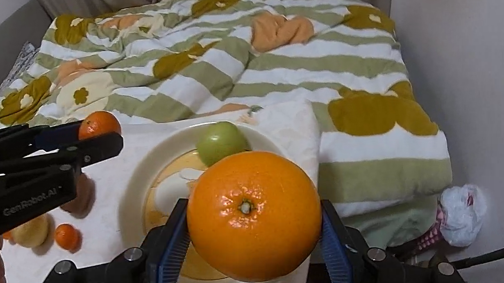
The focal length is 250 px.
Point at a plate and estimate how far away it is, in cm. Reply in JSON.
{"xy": [180, 141], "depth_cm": 30.7}
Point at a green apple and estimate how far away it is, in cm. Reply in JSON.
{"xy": [221, 140], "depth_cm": 26.4}
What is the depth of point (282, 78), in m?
0.674
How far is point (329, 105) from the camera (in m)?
0.501
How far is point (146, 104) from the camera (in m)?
0.577
